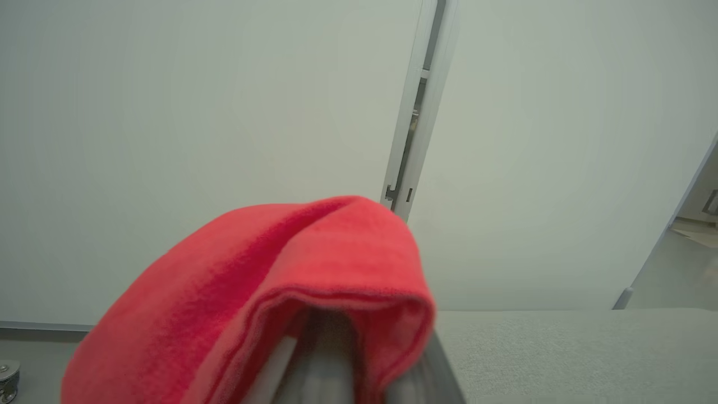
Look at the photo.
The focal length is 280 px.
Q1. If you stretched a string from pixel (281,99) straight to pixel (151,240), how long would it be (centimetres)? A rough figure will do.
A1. 41

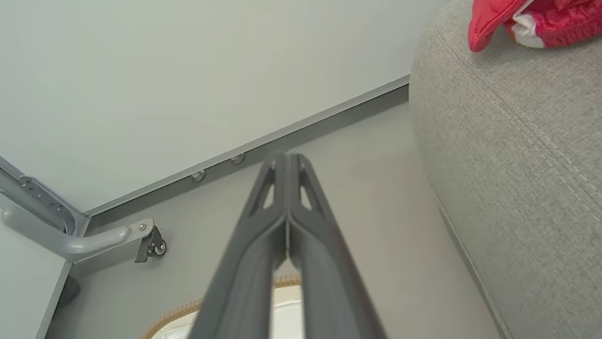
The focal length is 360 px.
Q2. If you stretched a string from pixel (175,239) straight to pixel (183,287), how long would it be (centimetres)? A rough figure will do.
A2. 13

